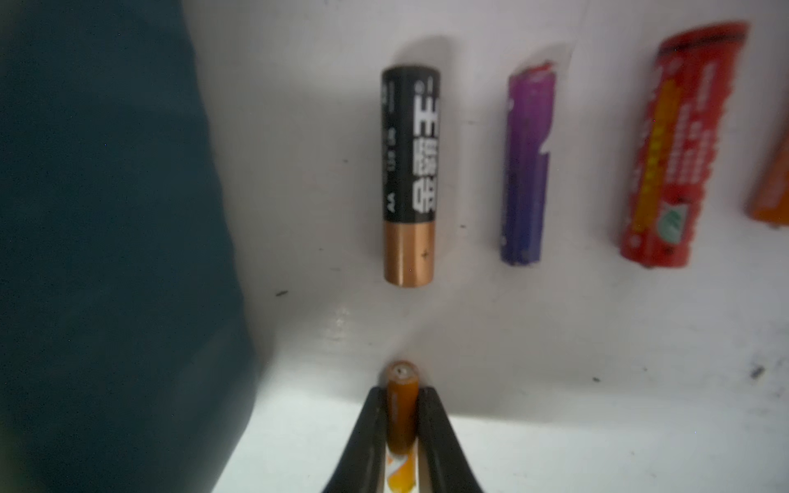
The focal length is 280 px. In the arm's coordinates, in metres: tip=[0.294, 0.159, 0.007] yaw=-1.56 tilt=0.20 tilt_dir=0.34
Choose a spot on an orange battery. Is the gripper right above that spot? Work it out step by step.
Orange battery: at (401, 410)
Spot straight below the gripper: (396, 403)
Gap right in the picture ~ 0.002 m
Gap up in the picture ~ 0.007 m (measured parallel to the ground, though from here the point appears below the landing spot)
Picture right, in the arm's axes = (cos(yaw), sin(yaw)) = (cos(-1.56), sin(-1.56)) = (0.011, -1.000)
Picture up, in the arm's axes = (-sin(yaw), cos(yaw)) = (1.000, 0.011)
Move = gap right * picture right + gap up * picture up = 0.002 * (0.011, -1.000) + 0.007 * (1.000, 0.011) = (0.007, -0.002) m
Target = tip + move = (0.294, 0.159) + (0.007, -0.002) = (0.301, 0.157) m
Length of the move = sqrt(0.007**2 + (-0.002)**2) = 0.007 m
Lined up (within 0.02 m)? 0.007 < 0.02, so yes
